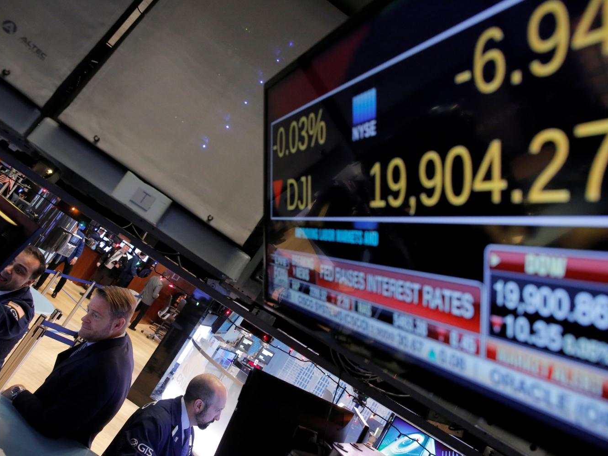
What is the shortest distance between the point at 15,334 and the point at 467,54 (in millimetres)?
3405

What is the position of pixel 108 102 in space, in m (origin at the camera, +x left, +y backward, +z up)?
(1.11, -2.69, 0.71)

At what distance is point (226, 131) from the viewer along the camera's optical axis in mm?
2709

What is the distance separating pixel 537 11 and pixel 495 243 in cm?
49

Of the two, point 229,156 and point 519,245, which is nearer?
point 519,245

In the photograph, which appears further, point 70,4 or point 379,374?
point 70,4

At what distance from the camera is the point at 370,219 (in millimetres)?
1442

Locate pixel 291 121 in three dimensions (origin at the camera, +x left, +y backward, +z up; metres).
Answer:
(0.05, -1.90, 0.43)

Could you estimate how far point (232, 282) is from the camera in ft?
9.43

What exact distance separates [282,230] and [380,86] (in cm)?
75

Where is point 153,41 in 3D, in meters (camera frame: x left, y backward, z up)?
(0.86, -2.71, 1.06)

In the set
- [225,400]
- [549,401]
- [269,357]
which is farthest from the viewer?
[269,357]

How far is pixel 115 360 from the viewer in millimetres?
3093

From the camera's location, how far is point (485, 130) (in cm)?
108

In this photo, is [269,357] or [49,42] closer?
[49,42]

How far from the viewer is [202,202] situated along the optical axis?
274 centimetres

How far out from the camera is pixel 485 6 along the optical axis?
1106 mm

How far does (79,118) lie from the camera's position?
267 cm

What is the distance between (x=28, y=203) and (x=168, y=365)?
175 inches

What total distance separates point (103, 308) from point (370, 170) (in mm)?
2600

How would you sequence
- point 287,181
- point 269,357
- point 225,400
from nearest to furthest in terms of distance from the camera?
1. point 287,181
2. point 225,400
3. point 269,357

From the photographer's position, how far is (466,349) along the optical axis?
1.11m

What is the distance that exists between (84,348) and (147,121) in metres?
1.62
